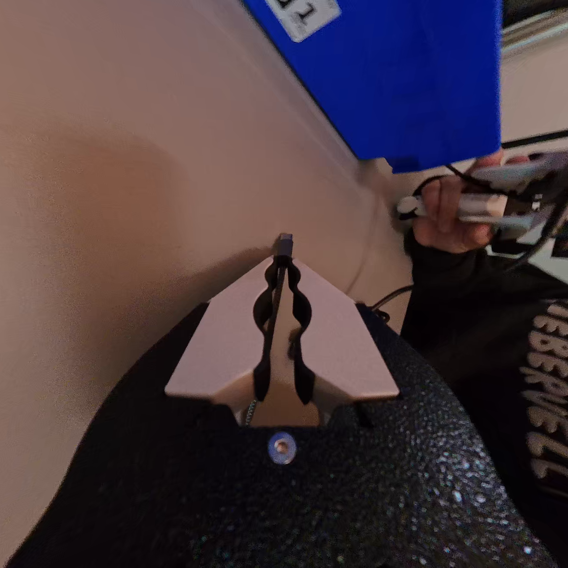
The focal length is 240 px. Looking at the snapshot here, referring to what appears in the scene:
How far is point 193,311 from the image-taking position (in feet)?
0.304

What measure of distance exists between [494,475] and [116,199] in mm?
149

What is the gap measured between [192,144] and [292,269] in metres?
0.081

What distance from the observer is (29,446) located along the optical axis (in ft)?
0.316

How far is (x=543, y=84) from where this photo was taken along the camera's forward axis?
2.304m

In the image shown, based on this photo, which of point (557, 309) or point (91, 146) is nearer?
point (91, 146)

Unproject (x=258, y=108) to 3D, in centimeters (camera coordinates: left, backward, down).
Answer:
(1.6, -14.4, -10.6)

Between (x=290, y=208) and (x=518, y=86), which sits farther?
(x=518, y=86)

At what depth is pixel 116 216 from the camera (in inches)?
4.10

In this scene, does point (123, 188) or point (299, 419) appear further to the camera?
point (299, 419)

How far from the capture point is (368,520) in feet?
0.134

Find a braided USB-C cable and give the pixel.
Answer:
[276,302]

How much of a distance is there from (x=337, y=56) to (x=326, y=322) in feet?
0.494

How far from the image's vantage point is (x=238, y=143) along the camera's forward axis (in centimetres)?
13.9

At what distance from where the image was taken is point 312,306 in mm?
95

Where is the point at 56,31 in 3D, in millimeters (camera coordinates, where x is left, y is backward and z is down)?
(79, -83, -88)

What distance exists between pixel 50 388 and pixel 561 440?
512mm

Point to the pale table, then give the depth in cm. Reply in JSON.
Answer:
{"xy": [138, 184], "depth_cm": 10.8}

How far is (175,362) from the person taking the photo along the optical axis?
0.072 m
